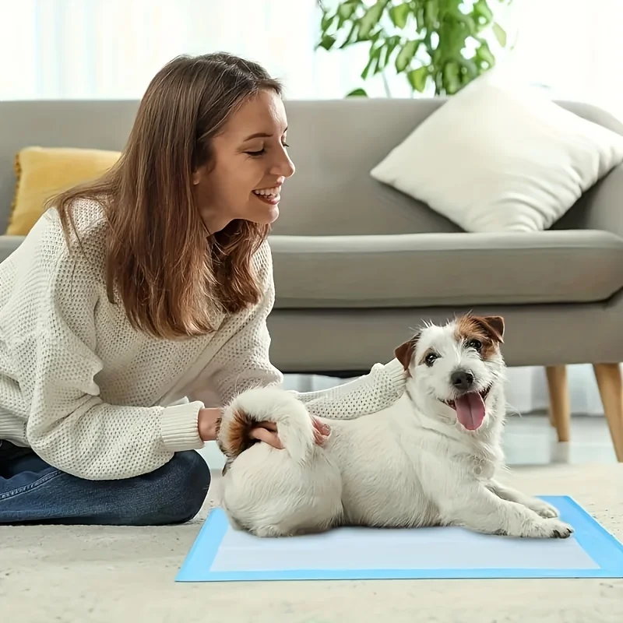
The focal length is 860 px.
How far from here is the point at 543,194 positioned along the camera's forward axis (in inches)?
87.9

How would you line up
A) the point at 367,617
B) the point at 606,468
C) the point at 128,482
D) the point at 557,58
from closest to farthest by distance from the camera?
1. the point at 367,617
2. the point at 128,482
3. the point at 606,468
4. the point at 557,58

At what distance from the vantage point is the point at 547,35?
3158 millimetres

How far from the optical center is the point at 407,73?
10.1 feet

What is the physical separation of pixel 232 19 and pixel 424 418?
2519mm

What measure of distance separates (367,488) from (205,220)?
506 millimetres

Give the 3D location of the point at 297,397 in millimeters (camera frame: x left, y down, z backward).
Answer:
(21, 130, -1311)

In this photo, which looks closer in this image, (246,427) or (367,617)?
(367,617)

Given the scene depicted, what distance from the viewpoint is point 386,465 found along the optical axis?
1.14 metres

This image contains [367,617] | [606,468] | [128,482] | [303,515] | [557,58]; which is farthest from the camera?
[557,58]

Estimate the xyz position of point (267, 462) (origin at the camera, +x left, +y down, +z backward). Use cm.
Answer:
(6, 20, -112)

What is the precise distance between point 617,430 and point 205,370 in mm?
917

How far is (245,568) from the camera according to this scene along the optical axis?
107cm

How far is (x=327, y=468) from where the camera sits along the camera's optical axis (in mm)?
1131

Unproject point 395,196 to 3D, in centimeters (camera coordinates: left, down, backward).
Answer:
(-24, -33, -252)

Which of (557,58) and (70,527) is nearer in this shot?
(70,527)

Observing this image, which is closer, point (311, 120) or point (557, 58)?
point (311, 120)

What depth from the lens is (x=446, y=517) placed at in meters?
1.15

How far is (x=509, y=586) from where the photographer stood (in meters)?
1.00

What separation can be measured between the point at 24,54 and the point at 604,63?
217cm

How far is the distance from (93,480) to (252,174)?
0.53 m

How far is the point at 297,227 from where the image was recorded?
2.54m

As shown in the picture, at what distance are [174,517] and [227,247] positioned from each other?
45 cm
